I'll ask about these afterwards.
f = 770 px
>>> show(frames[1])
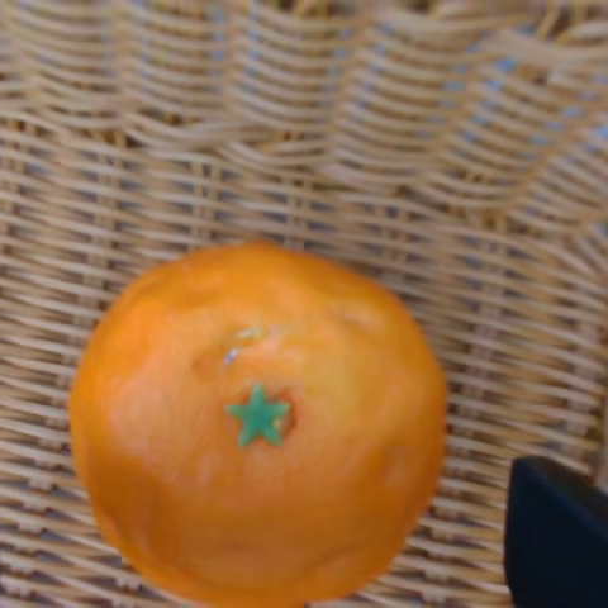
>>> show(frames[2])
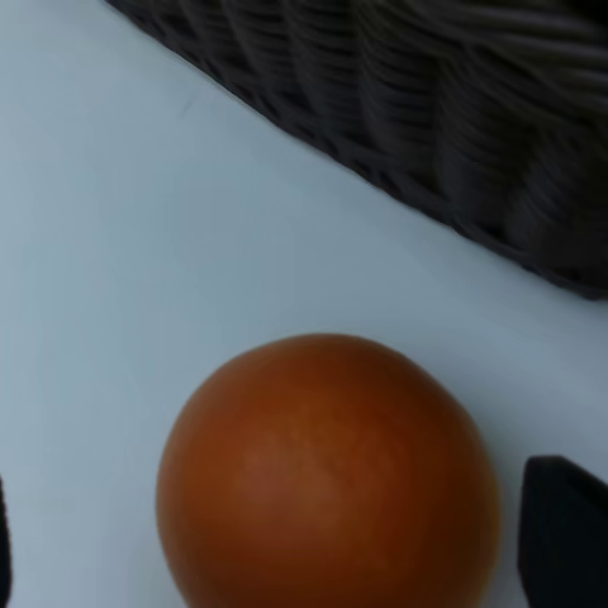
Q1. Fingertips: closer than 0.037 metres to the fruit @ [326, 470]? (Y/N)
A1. Y.

